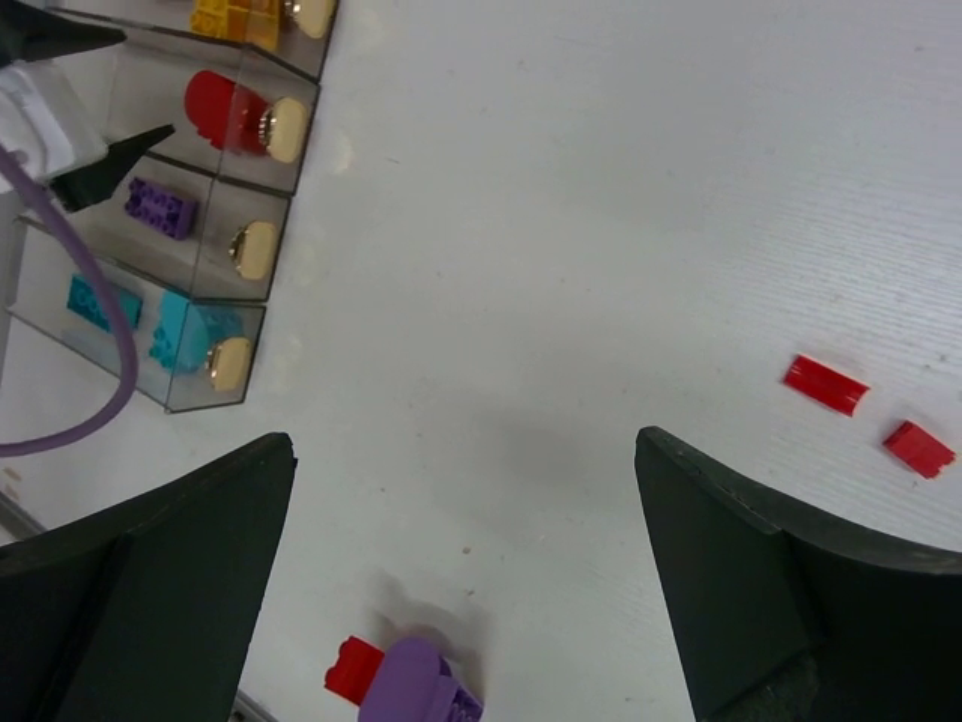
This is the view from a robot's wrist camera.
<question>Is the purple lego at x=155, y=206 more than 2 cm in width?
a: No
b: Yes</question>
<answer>b</answer>
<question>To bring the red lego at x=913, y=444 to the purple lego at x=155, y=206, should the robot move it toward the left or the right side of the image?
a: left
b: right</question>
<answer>a</answer>
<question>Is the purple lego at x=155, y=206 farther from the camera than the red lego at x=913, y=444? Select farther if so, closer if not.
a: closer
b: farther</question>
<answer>b</answer>
